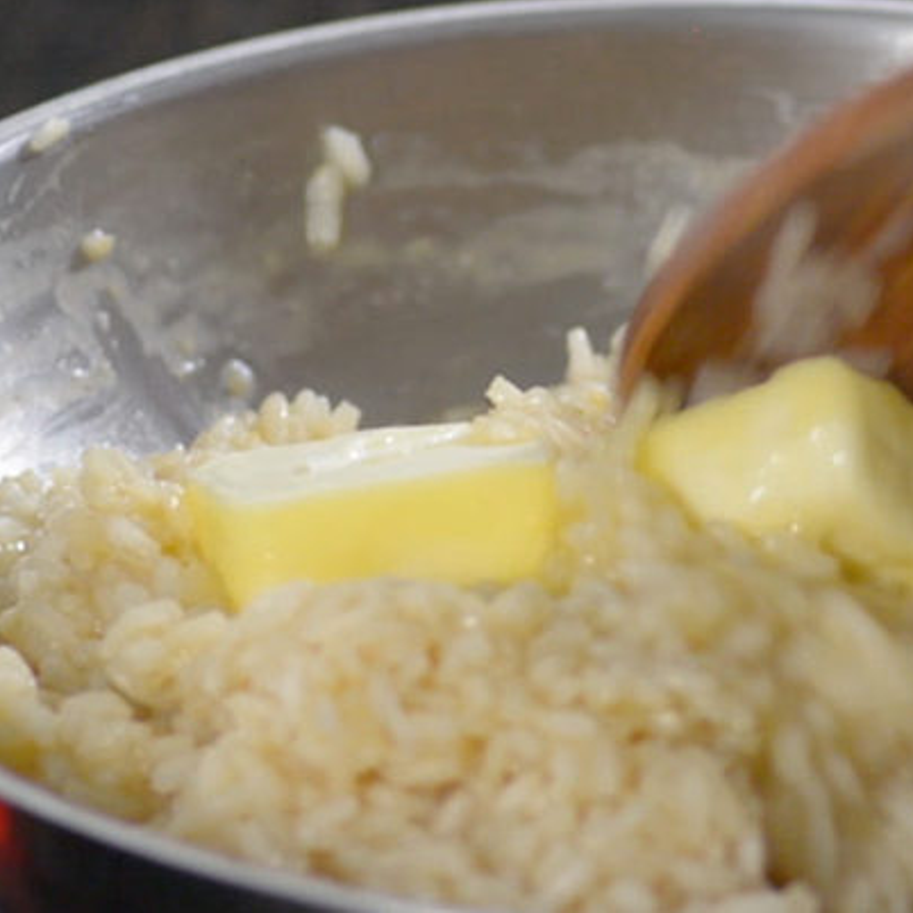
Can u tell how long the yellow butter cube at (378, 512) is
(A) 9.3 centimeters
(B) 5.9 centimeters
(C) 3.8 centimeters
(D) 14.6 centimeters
(C)
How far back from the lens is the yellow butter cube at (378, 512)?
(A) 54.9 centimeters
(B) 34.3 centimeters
(B)
